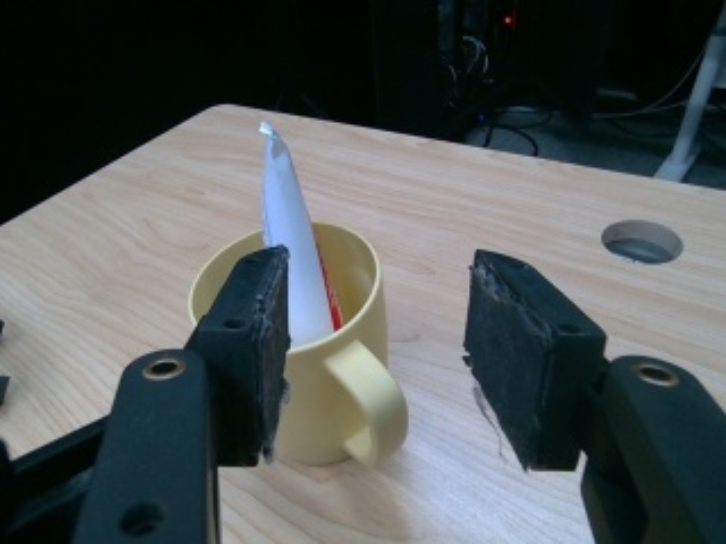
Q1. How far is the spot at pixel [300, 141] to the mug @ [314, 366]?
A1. 40.9 cm

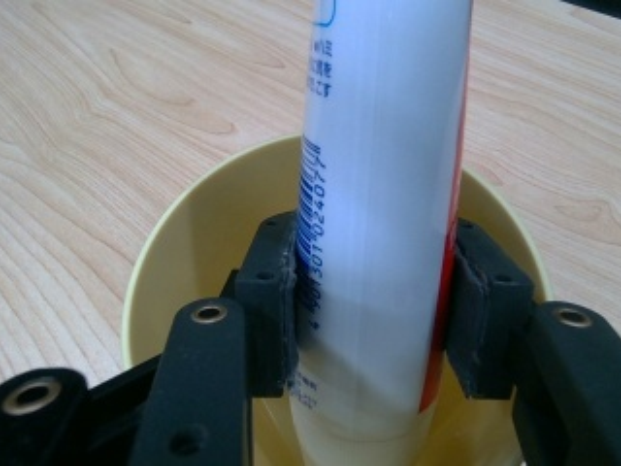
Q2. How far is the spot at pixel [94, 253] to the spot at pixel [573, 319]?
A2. 21.9 cm

